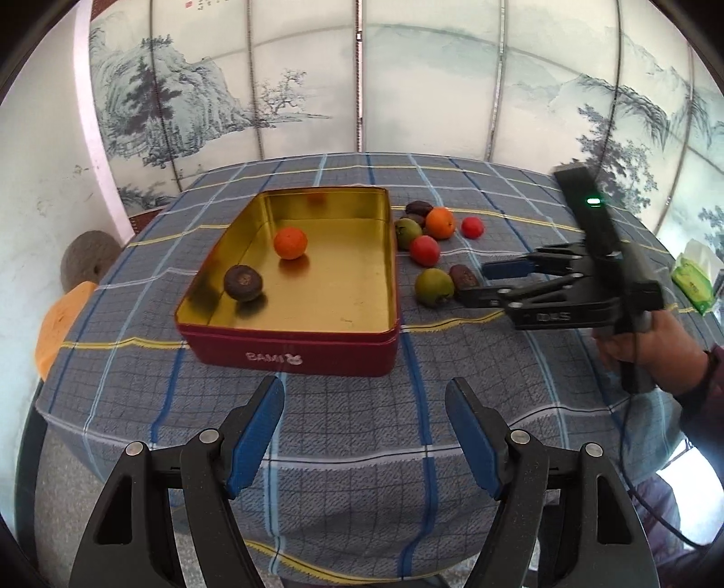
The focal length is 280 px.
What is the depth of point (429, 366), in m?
0.21
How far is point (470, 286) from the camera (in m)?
0.24
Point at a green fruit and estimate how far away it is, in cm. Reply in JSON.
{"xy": [433, 284], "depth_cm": 24.0}
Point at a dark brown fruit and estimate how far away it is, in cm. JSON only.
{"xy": [242, 282], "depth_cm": 24.7}
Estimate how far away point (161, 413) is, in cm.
17.3
